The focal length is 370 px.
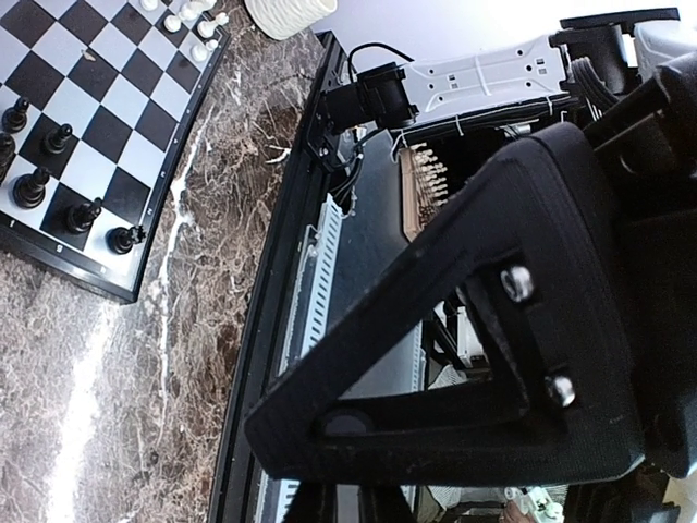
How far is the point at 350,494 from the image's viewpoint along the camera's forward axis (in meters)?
0.42

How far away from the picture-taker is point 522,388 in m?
0.06

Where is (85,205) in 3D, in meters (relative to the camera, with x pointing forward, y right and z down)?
(0.174, -0.142, -0.032)

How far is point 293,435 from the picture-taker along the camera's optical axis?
73mm

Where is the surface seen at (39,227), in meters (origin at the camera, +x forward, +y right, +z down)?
(0.158, -0.164, -0.019)

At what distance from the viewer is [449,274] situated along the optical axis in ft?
0.20

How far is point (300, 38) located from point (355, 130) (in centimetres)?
17.1

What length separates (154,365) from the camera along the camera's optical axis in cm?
23.2

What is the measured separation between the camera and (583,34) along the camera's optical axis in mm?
250

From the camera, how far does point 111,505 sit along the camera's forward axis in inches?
6.85

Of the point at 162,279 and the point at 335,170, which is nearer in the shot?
the point at 162,279

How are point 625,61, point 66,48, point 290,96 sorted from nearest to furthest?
point 66,48 < point 625,61 < point 290,96

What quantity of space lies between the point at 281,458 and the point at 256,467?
274 mm

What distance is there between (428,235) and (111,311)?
8.74 inches

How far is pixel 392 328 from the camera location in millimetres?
67

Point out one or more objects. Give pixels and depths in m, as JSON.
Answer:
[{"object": "board", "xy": [93, 116], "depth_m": 0.192}]

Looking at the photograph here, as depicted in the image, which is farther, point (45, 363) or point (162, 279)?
point (162, 279)

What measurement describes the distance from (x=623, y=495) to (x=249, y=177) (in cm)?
36.6
